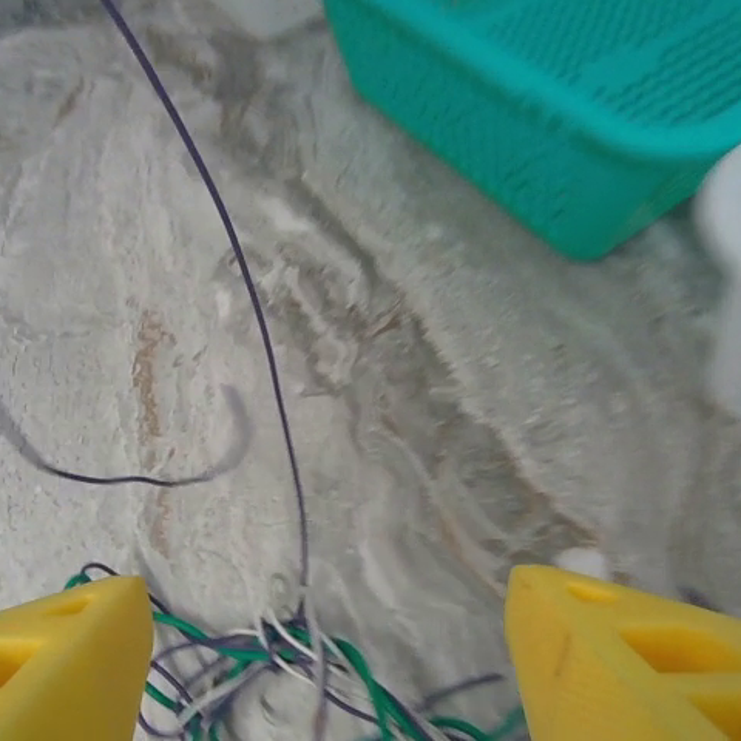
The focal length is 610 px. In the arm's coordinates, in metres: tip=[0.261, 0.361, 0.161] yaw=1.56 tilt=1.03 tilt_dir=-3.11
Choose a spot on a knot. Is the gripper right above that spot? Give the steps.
Knot: pixel (287, 661)
Going straight down, the gripper lands at: (355, 693)
Error right in the picture ≈ -0.024 m
Error up in the picture ≈ 0.011 m
Picture right, in the arm's axes = (cos(yaw), sin(yaw)) = (cos(1.56), sin(1.56)) = (0.011, 1.000)
Picture up, in the arm's axes = (-sin(yaw), cos(yaw)) = (-1.000, 0.011)
Move = error right × picture right + error up × picture up = -0.024 × (0.011, 1.000) + 0.011 × (-1.000, 0.011) = (-0.011, -0.024) m
Goal = tip + move = (0.261, 0.361) + (-0.011, -0.024) = (0.250, 0.337) m
Distance to move = √((-0.011)² + (-0.024)²) = 0.026 m
Lined up (within 0.02 m)? 0.026 ≥ 0.02, so no
